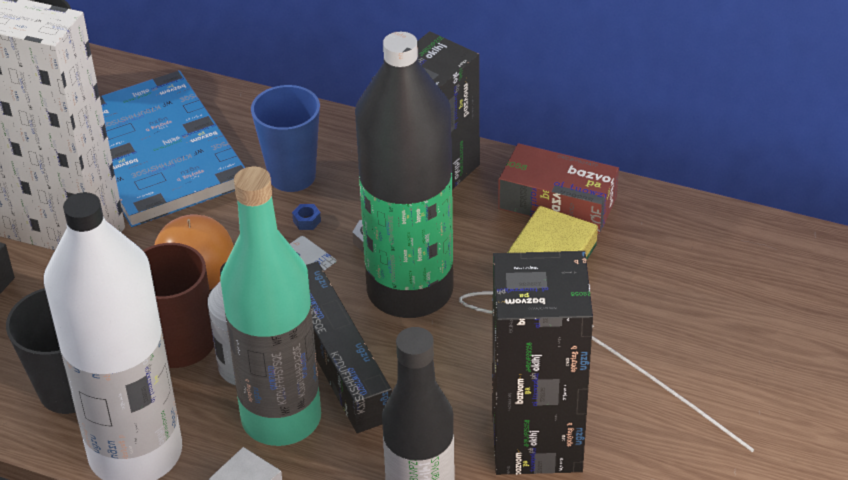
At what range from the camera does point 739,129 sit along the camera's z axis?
6.694 feet

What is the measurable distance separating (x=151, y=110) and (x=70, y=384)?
1.638 feet

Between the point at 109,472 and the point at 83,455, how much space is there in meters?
0.05

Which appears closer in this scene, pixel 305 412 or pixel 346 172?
pixel 305 412

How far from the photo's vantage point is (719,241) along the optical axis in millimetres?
1811

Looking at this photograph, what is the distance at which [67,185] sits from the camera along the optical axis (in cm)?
174.4

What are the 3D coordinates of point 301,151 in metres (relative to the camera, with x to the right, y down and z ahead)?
(-0.128, -0.092, 1.836)

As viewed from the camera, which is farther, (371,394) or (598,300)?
(598,300)

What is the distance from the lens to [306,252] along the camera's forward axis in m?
1.81

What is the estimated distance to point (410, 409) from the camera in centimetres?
144.1

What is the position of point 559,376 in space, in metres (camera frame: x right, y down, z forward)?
(0.116, 0.117, 1.508)

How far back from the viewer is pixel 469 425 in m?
1.64

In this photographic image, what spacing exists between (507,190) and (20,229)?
0.51 m

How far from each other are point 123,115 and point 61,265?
53.6 cm

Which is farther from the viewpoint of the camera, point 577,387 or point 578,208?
point 578,208

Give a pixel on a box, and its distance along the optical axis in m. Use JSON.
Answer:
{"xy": [557, 185], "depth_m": 1.813}

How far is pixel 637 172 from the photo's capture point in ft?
7.04

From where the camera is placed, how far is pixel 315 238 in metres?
1.83
